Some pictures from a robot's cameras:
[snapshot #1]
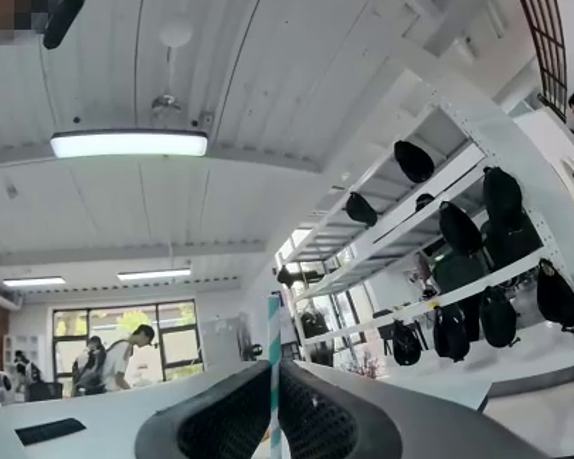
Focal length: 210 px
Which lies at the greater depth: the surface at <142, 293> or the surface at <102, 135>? The surface at <142, 293>
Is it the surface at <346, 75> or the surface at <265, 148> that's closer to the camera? The surface at <346, 75>
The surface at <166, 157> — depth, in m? Around 1.89 meters
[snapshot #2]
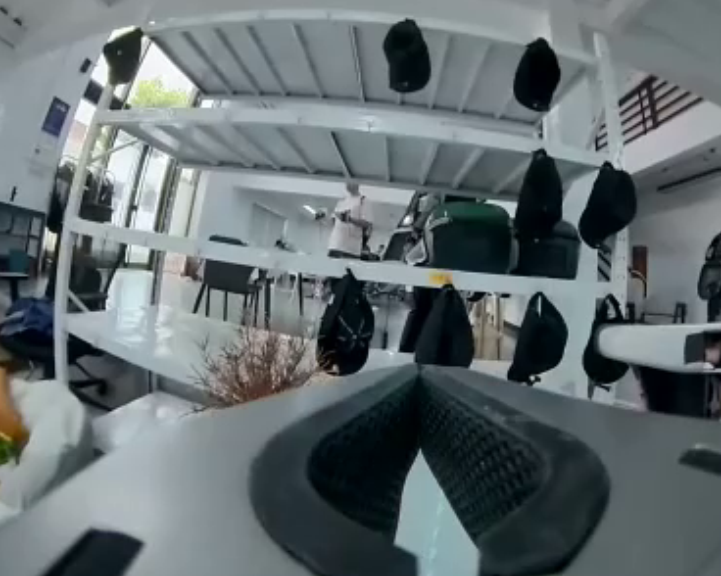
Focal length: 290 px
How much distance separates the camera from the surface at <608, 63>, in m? Around 0.65 meters
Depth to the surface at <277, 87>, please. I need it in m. Around 1.28 meters
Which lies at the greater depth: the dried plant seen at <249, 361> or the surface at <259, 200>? The surface at <259, 200>
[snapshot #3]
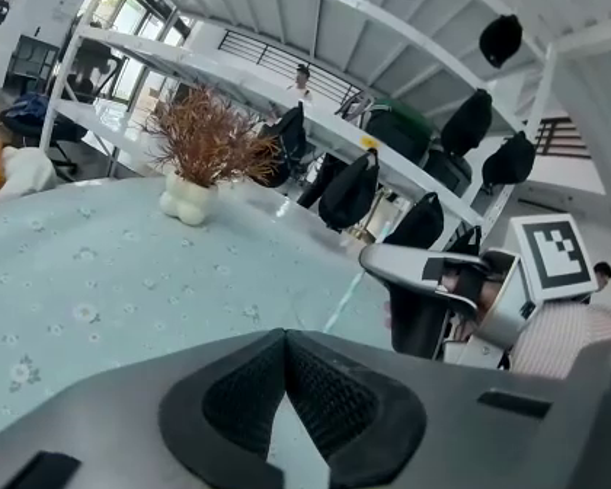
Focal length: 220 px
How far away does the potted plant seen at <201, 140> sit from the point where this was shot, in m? Around 0.29 meters
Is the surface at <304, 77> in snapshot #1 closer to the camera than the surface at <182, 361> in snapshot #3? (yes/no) No
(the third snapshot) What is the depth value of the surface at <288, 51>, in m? Around 0.96 meters
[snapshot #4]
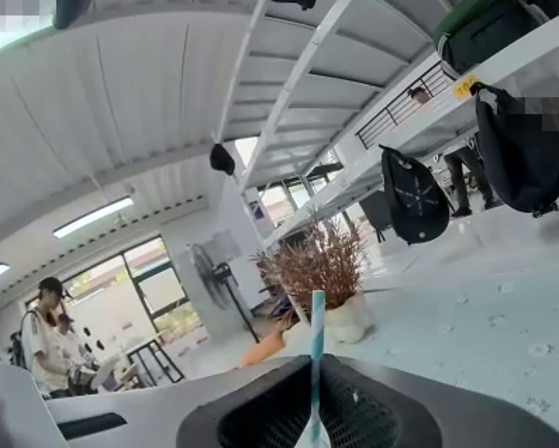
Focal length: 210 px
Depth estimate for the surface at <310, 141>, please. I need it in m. Around 1.29 meters
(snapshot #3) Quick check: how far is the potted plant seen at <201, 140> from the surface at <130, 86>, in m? Around 5.85 meters
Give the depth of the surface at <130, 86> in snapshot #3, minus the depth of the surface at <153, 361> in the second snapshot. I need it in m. 2.42 meters
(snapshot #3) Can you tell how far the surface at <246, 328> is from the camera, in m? Around 0.25 meters
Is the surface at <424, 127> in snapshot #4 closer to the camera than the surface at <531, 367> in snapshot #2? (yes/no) Yes
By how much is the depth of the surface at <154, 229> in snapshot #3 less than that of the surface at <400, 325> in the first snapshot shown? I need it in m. 0.72 meters
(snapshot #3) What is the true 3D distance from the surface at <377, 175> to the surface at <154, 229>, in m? Around 0.61 meters
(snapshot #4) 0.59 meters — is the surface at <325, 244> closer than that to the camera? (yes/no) Yes
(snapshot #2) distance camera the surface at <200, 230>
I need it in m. Around 5.57 meters
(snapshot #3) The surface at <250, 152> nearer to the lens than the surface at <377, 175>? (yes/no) Yes
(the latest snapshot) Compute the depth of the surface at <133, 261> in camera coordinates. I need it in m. Around 3.86 meters
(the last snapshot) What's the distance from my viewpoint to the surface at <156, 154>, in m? Around 2.71 meters
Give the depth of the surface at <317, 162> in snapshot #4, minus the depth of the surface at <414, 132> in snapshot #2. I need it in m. 0.85 meters
